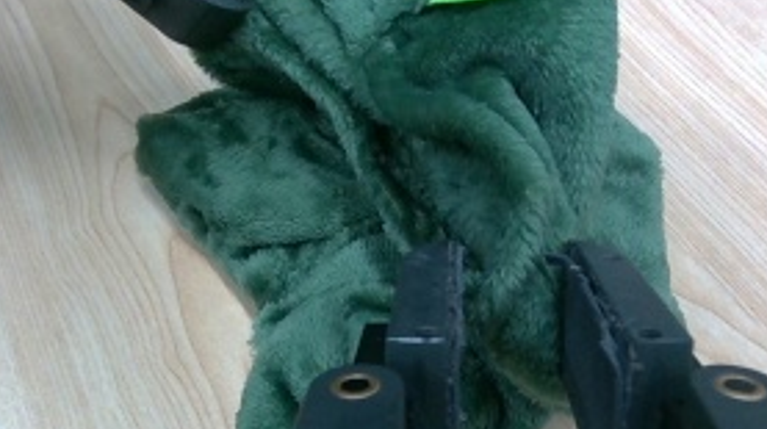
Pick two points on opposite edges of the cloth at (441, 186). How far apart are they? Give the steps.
True span ≈ 13.5 cm
Endpoints: (201, 240), (649, 140)
Apparent span = √((649 - 201)² + (240 - 140)²) = 459 px
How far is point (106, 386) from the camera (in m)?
0.169
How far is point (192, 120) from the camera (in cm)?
18.1
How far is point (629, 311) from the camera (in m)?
0.081
